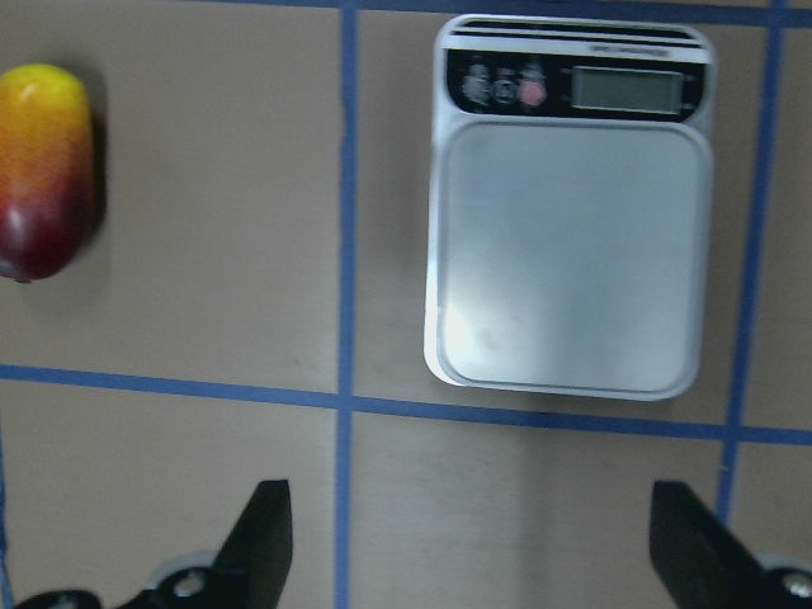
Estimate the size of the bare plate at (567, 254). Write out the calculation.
Actual size: about 15.3 cm
Edge pixels: (431, 250), (704, 263)
Apparent size = sqrt((704 - 431)^2 + (263 - 250)^2) = 273 px
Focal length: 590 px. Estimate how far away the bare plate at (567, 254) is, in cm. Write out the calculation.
Distance from the camera = focal length * actual size / apparent size = 590 * 15.3 / 273 = 33.1 cm
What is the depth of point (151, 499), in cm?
40.4
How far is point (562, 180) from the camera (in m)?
0.328
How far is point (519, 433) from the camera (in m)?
0.383
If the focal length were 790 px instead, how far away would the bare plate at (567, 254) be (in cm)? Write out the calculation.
Distance from the camera = focal length * actual size / apparent size = 790 * 15.3 / 273 = 44.3 cm
